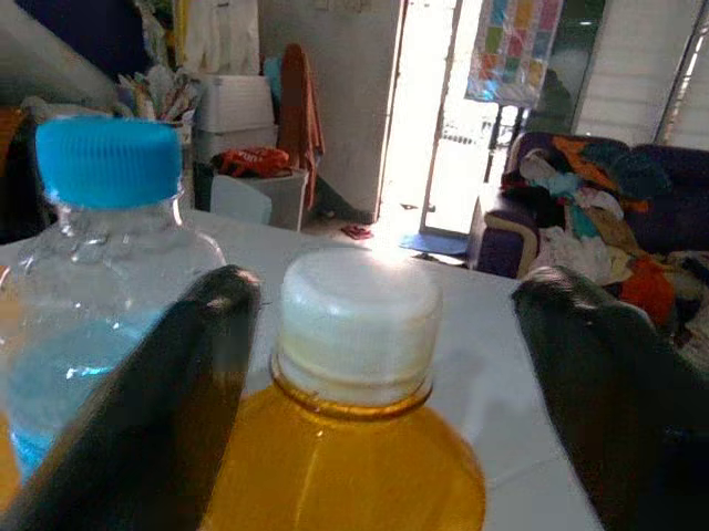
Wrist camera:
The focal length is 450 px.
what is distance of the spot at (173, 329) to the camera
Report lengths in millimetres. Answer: The depth is 63 millimetres.
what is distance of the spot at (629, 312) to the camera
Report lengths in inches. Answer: 2.8 inches or so.
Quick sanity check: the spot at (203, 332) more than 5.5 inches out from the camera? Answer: nope
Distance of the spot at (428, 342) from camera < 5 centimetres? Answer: nope
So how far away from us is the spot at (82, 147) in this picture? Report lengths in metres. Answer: Estimated at 0.096 metres.
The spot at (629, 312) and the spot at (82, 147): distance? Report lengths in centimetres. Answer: About 11.0 centimetres, straight-line.
